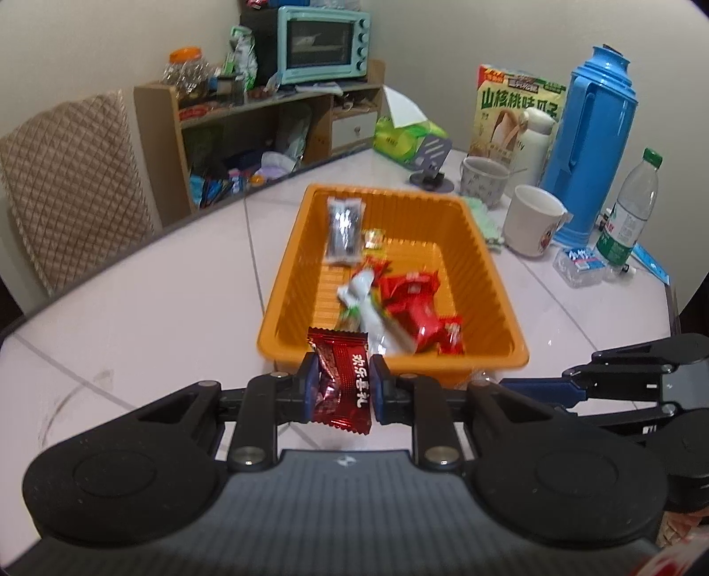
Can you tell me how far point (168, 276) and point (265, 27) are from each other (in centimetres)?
99.6

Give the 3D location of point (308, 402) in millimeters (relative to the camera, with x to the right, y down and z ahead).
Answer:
(-12, 39, 101)

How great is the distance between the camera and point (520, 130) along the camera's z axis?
1.707 ft

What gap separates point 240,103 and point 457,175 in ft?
2.240

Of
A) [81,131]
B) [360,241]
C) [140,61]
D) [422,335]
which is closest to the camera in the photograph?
[422,335]

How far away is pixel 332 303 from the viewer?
0.359 meters

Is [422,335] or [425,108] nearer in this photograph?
[422,335]

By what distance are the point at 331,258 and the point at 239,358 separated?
0.164 m

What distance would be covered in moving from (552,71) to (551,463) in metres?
1.178

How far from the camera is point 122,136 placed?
2.380 feet

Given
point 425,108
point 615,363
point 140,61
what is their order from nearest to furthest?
1. point 615,363
2. point 140,61
3. point 425,108

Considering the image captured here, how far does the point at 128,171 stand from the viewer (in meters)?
0.792

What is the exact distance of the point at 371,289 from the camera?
334mm

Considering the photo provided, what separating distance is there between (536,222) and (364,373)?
1.253 ft

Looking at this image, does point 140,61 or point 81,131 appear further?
point 140,61

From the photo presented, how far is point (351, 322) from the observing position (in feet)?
1.042

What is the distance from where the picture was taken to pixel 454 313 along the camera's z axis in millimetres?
356

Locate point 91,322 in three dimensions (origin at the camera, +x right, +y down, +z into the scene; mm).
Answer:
(-307, 51, 310)

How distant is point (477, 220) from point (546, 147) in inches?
9.39

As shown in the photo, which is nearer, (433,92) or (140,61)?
(140,61)

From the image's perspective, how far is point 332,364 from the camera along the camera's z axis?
0.151 meters

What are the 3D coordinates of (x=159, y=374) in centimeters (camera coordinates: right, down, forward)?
(-18.3, 9.2, 27.7)

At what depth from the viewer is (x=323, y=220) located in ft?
1.414
